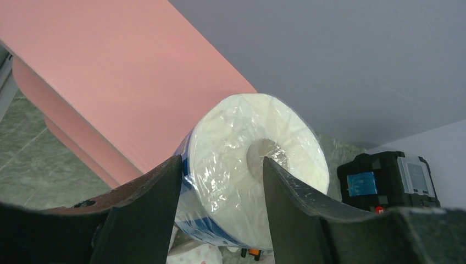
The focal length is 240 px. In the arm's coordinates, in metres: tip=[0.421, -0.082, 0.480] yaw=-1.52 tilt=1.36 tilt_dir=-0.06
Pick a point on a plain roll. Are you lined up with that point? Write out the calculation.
Plain roll: pixel (251, 128)
Going straight down, the gripper lands at: (220, 162)
Offset right in the picture: about 0.021 m
Offset up in the picture: about 0.027 m
Picture right, in the arm's axes = (cos(yaw), sin(yaw)) = (cos(-1.52), sin(-1.52)) = (0.051, -0.999)
Picture up, in the arm's axes = (-sin(yaw), cos(yaw)) = (0.999, 0.051)
Move = offset right * picture right + offset up * picture up = 0.021 * (0.051, -0.999) + 0.027 * (0.999, 0.051) = (0.028, -0.020) m
Target = tip + move = (0.421, -0.082) + (0.028, -0.020) = (0.449, -0.102) m
Distance to move = sqrt(0.028^2 + (-0.020)^2) = 0.034 m
Lined up (within 0.02 m)? 0.034 >= 0.02, so no
